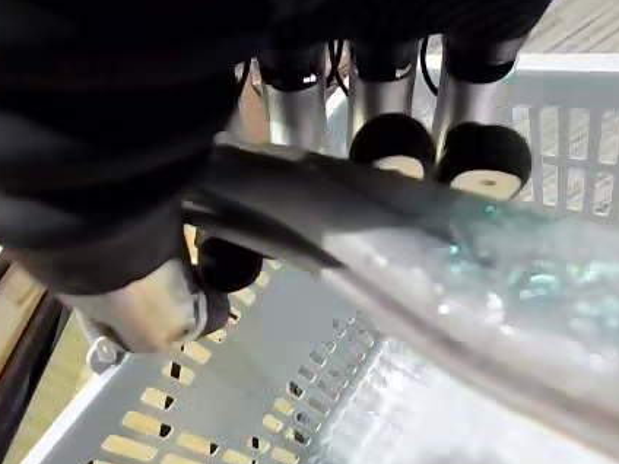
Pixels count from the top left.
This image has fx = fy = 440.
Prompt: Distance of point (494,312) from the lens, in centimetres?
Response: 6.7 cm.

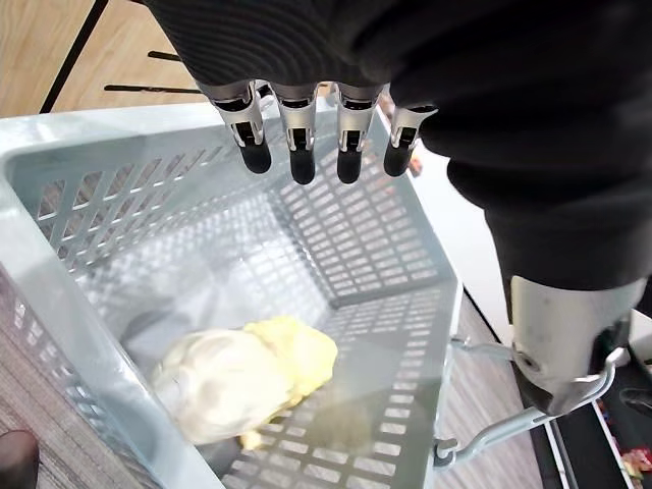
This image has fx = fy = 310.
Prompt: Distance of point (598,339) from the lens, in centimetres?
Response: 17.0 cm.

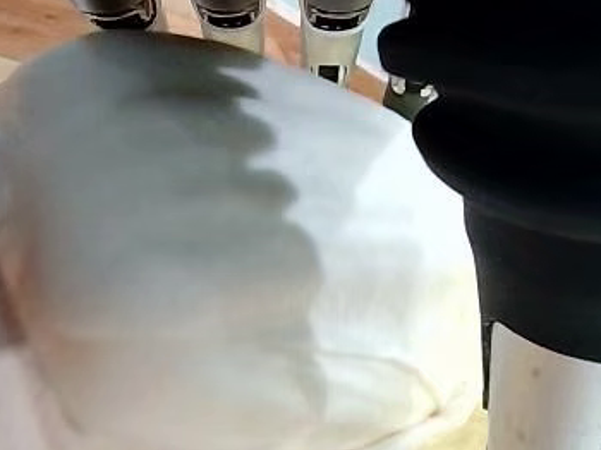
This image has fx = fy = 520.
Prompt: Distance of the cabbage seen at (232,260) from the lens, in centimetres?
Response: 9.8 cm.

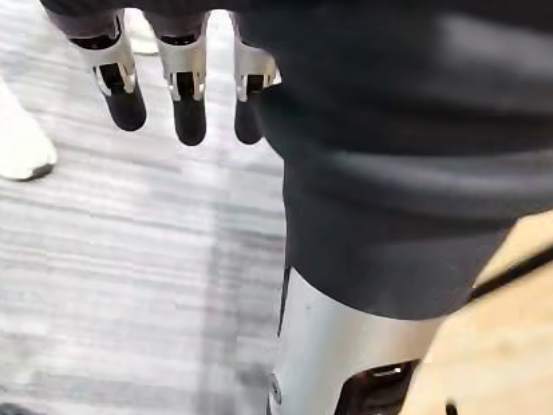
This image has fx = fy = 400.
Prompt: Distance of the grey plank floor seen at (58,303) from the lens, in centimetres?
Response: 54.5 cm.

